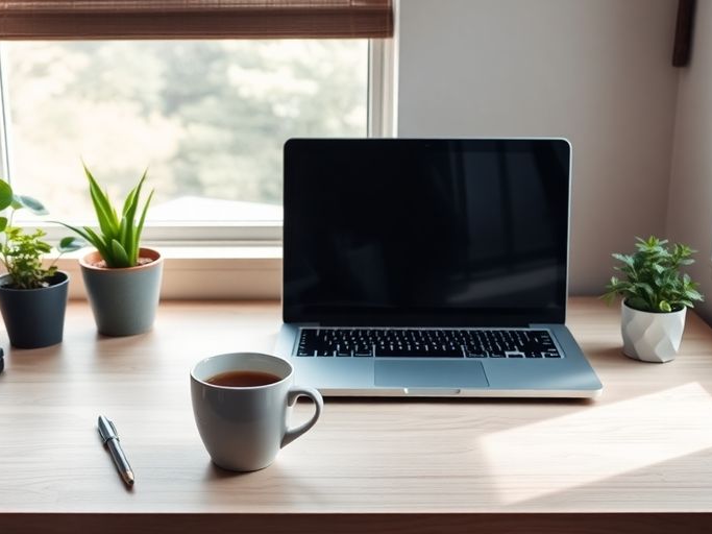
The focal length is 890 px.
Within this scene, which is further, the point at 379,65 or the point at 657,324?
the point at 379,65

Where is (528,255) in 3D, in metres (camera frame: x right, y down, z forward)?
(0.25, -0.02, 1.34)

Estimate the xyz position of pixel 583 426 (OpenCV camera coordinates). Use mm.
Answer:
(268, 188, 1077)

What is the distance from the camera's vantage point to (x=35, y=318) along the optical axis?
50.8 inches

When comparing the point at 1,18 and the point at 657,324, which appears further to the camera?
the point at 1,18

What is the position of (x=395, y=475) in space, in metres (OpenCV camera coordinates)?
(0.04, 0.22, 0.94)

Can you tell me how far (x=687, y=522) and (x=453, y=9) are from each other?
0.92m

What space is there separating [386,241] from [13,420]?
0.58 m

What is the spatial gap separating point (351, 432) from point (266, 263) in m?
0.58

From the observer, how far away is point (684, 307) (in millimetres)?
1274

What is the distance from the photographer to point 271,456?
0.96 m

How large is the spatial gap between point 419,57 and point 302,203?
0.36 metres

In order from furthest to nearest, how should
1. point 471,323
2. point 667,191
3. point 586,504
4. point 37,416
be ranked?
point 667,191
point 471,323
point 37,416
point 586,504

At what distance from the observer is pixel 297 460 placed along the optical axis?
97 centimetres

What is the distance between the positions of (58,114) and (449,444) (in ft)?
3.34

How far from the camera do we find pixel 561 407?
113 centimetres

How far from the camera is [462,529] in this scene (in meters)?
0.87

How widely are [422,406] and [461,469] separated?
0.57 ft

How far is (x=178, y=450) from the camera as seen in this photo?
0.99 metres

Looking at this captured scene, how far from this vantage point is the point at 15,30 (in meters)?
1.50

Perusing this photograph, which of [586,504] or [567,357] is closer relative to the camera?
[586,504]

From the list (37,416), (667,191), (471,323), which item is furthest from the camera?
(667,191)

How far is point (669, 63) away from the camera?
5.04 feet
